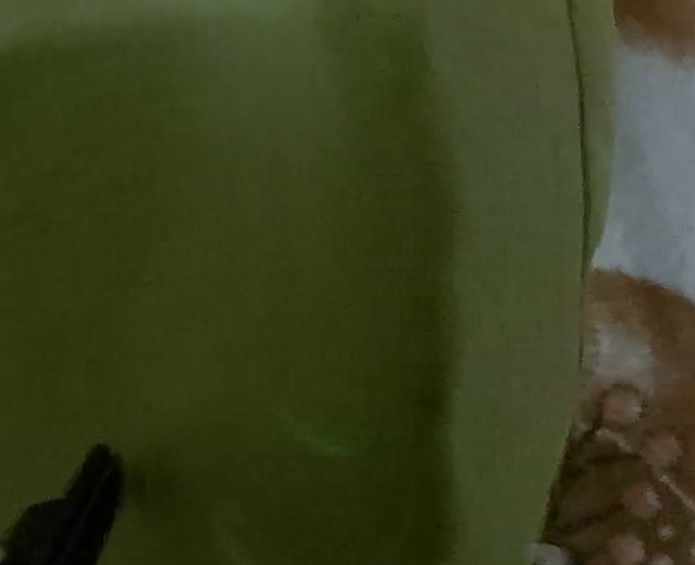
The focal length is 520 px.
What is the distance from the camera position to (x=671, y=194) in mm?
117

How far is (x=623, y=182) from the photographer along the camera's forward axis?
12.3 centimetres

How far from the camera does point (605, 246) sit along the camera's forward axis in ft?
0.407

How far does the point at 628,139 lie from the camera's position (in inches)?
4.84

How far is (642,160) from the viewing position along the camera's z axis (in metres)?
0.121

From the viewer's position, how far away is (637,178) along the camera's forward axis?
12.2 centimetres

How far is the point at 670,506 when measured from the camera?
0.352 feet
